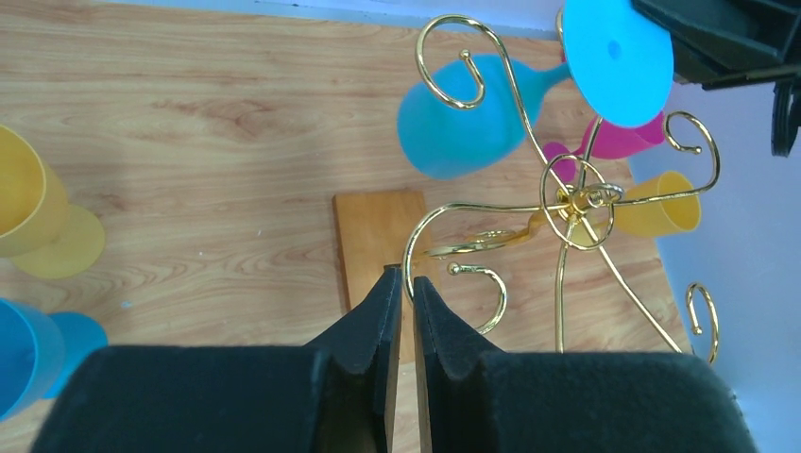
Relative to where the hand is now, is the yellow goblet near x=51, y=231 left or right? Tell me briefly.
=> That's left.
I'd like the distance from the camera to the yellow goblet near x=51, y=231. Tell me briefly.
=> It's 28.9 cm away.
